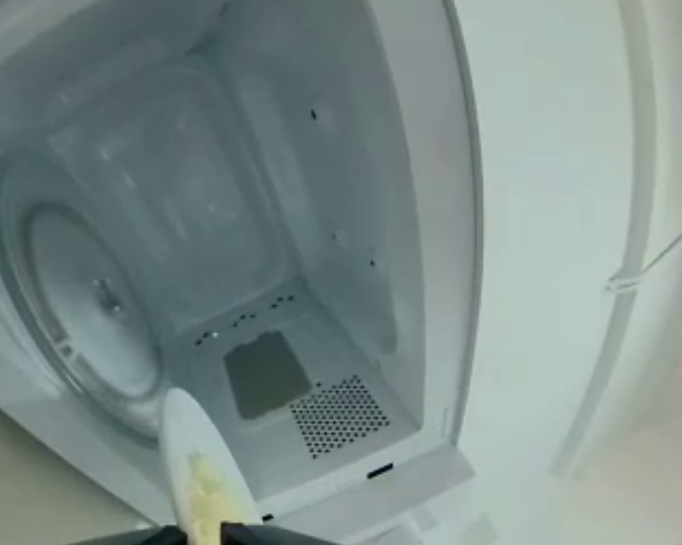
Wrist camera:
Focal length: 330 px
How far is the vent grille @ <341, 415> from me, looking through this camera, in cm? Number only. 25.6
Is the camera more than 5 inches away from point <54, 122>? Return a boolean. true
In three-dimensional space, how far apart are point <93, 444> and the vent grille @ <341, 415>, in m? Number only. 0.187
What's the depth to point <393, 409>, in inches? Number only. 10.0
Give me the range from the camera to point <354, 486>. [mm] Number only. 234
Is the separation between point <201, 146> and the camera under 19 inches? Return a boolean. true
